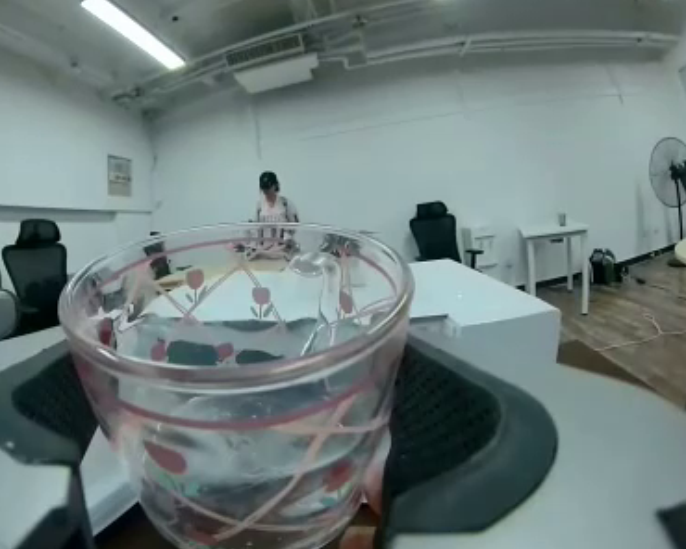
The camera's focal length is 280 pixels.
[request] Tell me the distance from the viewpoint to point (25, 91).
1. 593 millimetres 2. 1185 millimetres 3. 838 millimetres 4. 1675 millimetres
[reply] 2.
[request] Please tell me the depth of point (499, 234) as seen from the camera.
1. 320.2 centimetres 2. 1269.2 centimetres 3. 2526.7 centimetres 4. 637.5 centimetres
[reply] 1.
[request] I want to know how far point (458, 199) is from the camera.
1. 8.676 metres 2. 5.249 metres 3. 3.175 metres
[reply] 3.
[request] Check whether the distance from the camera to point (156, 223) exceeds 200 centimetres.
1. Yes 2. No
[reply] 1.
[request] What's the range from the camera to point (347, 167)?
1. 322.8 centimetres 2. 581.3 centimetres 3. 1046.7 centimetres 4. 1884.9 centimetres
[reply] 1.
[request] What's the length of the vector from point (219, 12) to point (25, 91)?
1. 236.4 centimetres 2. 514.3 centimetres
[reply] 1.
